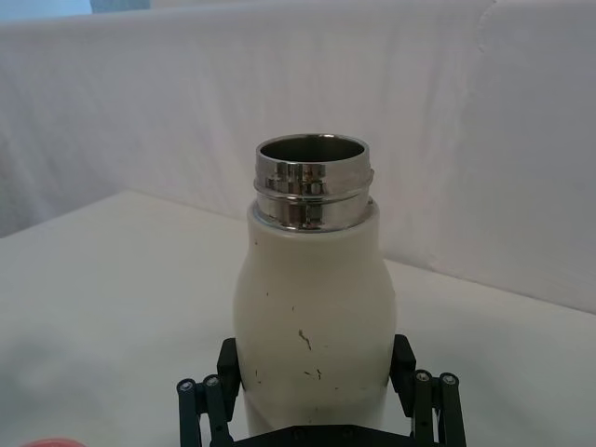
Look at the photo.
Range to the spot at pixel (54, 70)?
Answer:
66.6 cm.
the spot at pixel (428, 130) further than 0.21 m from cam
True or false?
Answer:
True.
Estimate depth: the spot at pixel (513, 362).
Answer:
31.9 cm.
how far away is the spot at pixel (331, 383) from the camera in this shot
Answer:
13.5 cm.
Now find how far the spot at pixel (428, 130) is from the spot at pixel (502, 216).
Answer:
11.5 cm.
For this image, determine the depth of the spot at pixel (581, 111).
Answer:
30.1 cm.
